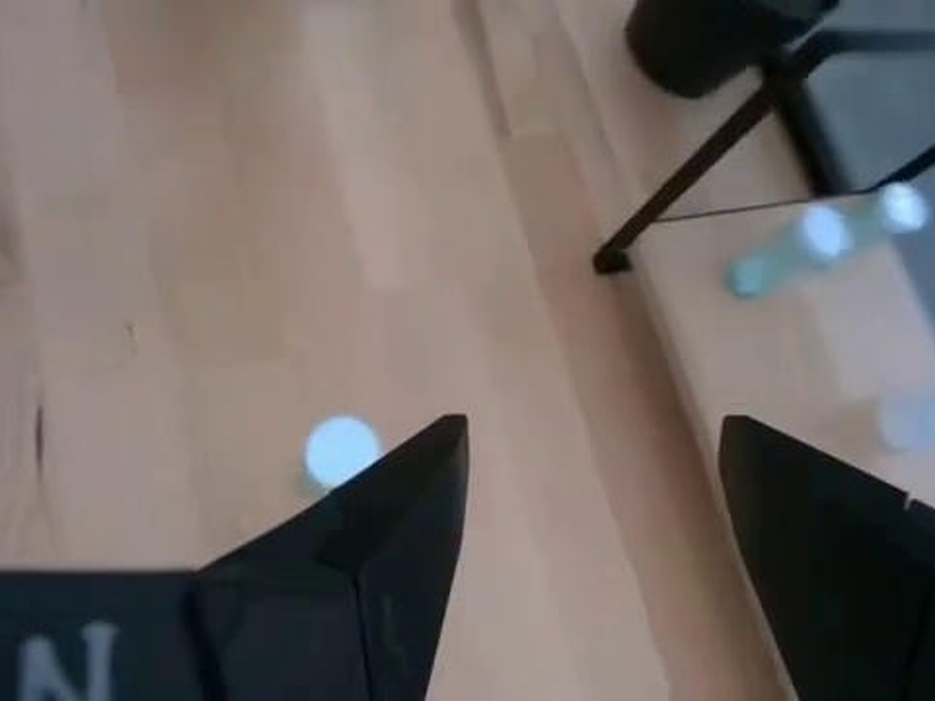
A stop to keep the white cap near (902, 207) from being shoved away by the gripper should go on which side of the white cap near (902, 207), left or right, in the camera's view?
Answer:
right
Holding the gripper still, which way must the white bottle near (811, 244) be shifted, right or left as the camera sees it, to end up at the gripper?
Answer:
left
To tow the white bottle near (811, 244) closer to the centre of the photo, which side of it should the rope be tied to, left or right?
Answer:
left
